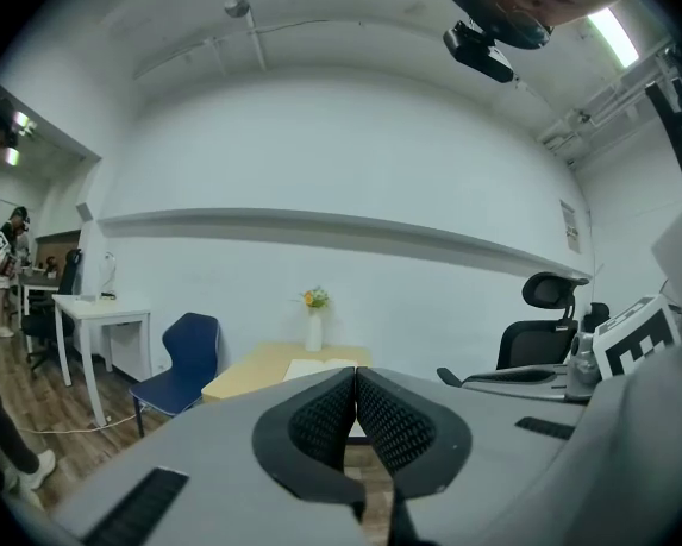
> What's the distance from my viewpoint to the spot at pixel (x=439, y=155)? [centimetres]
101.4
> Roughly how far is the spot at pixel (x=439, y=155) from the spot at pixel (x=500, y=244) in the actual scene? [centimetres]
75.0
> Is the spot at pixel (x=301, y=357) more in the foreground than the spot at pixel (x=229, y=315)?
Yep
> What's the range from the camera to the spot at pixel (x=336, y=146)? [centimetres]
100.5
